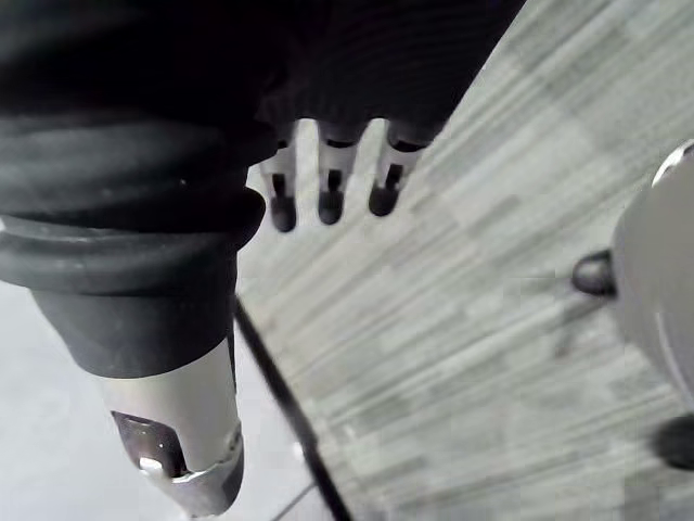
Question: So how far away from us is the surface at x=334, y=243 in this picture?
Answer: Roughly 26.9 inches.

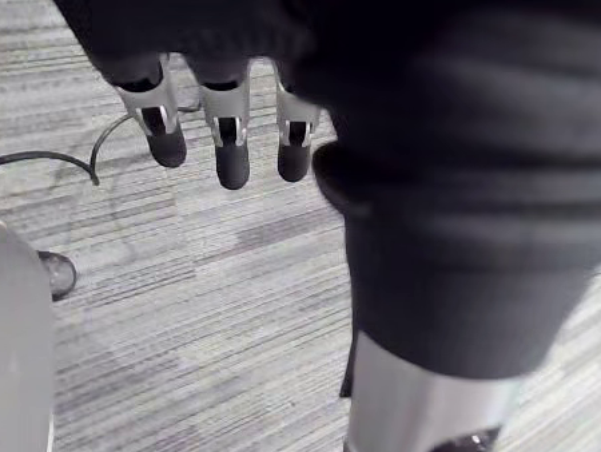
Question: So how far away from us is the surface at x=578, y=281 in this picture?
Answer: Roughly 3.6 inches.

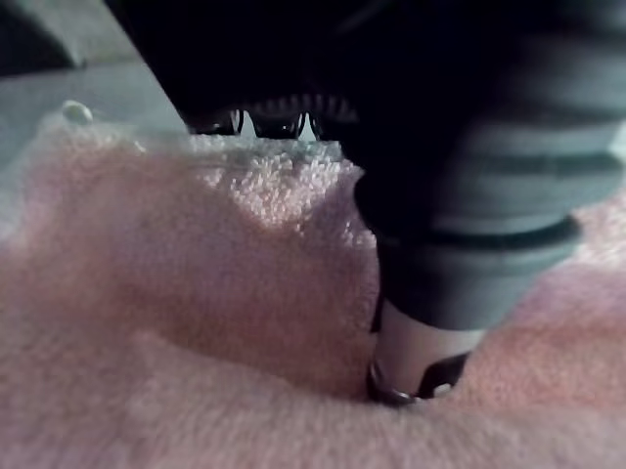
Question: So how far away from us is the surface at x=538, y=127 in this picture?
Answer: Roughly 2.4 inches.

